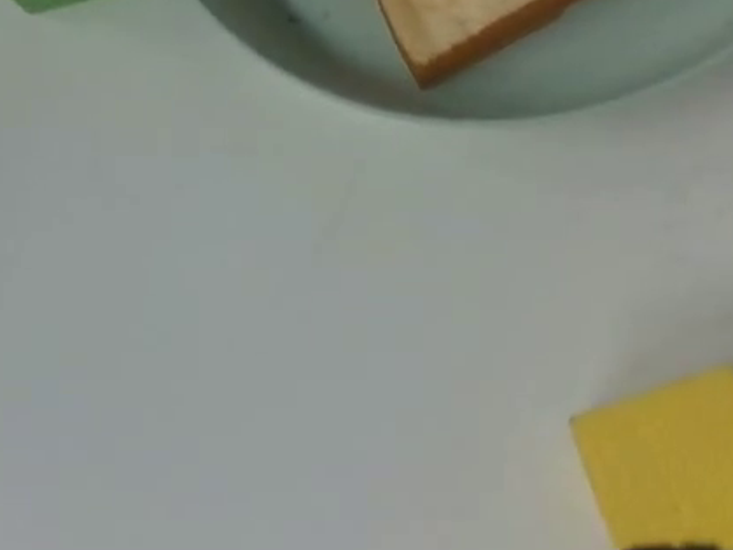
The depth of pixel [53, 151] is 15.6 inches.
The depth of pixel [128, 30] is 15.7 inches.
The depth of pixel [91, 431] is 15.0 inches.
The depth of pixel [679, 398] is 12.7 inches.
